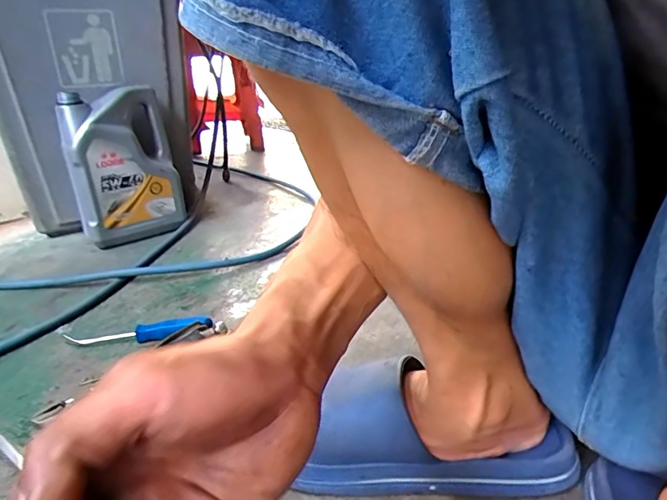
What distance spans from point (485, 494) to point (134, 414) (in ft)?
1.074

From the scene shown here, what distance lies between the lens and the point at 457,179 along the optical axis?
19.8 centimetres

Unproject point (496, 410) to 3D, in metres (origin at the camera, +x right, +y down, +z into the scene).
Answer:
(0.125, 0.123, 0.356)

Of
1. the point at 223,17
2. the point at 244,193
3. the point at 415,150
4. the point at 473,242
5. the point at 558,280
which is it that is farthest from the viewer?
the point at 244,193

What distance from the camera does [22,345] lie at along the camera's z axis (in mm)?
624

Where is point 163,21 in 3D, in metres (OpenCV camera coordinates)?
(-0.347, -0.466, 0.945)

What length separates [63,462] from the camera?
15.4cm

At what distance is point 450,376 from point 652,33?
0.791ft

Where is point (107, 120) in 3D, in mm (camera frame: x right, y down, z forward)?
(-434, -249, 890)

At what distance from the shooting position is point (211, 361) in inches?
7.27

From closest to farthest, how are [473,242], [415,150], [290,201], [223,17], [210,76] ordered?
[223,17] < [415,150] < [473,242] < [290,201] < [210,76]

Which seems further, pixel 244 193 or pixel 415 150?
pixel 244 193

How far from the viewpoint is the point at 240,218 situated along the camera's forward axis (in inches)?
43.30

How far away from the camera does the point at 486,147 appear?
0.179 metres

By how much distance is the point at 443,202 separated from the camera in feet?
0.666

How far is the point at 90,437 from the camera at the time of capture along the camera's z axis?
0.160 meters

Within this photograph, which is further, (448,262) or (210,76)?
(210,76)

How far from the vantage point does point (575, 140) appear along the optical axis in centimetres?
19.1

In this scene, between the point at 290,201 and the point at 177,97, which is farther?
the point at 290,201

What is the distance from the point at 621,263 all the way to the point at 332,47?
7.43 inches

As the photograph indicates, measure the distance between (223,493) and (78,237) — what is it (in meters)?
0.933

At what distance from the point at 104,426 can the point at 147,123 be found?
89.3 cm

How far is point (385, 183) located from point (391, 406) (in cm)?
26.7
